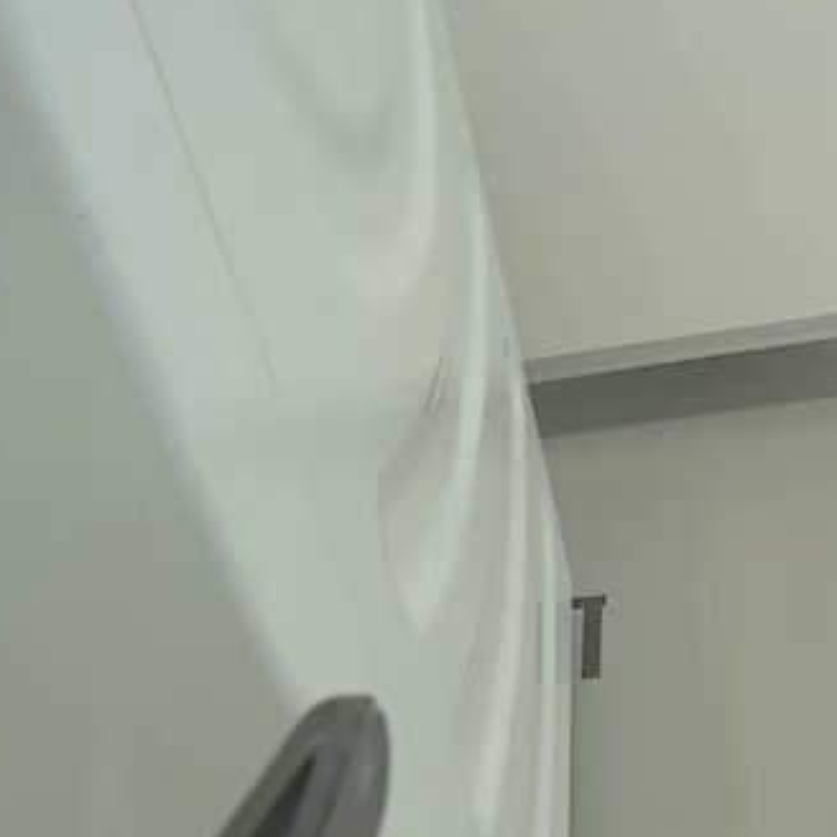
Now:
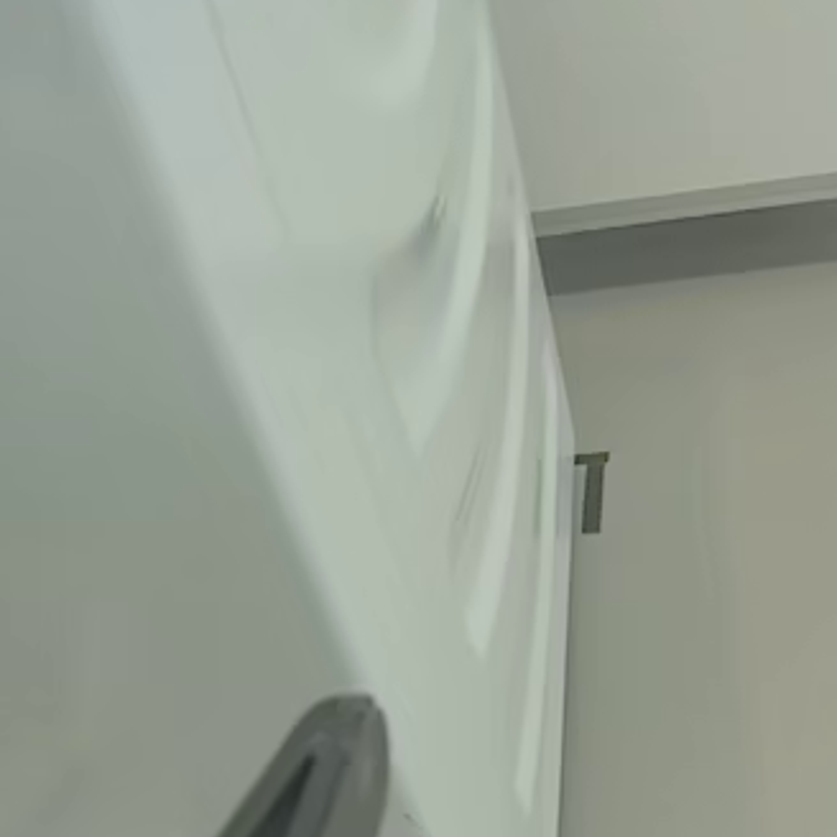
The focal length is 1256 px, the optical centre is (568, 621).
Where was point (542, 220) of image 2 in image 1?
[534, 368]
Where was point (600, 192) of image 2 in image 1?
[590, 340]
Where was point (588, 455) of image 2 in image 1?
[584, 598]
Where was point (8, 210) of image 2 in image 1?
[21, 451]
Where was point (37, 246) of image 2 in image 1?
[49, 483]
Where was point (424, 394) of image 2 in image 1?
[426, 573]
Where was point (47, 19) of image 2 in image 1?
[62, 277]
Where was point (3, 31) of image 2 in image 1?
[19, 289]
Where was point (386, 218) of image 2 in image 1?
[387, 408]
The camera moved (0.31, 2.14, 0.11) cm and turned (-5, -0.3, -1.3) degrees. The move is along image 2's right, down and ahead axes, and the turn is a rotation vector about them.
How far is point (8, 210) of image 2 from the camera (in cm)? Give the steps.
Match in image 1: (21, 451)
Lens distortion: small
With the camera's turn undone = (21, 451) rotated by (5, 0.3, 1.3) degrees = (25, 326)
Shift in y = 326 - 210 = 116 px
Pixels from centre = 326 - 621 = -295 px
Depth = (focal length · move down - pixels from centre · move ahead) / shift = (1256 · 2.14 - (-295) · 0.11) / 116 = (2687.84 - (-32.45)) / 116 = 2720.29 / 116 = 23.5 cm
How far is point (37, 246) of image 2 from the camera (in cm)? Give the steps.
Match in image 1: (49, 483)
Lens distortion: small
With the camera's turn undone = (49, 483) rotated by (5, 0.3, 1.3) degrees = (54, 359)
Shift in y = 359 - 246 = 113 px
Pixels from centre = 359 - 621 = -262 px
Depth = (focal length · move down - pixels from centre · move ahead) / shift = (1256 · 2.14 - (-262) · 0.11) / 113 = (2687.84 - (-28.82)) / 113 = 2716.66 / 113 = 24.0 cm
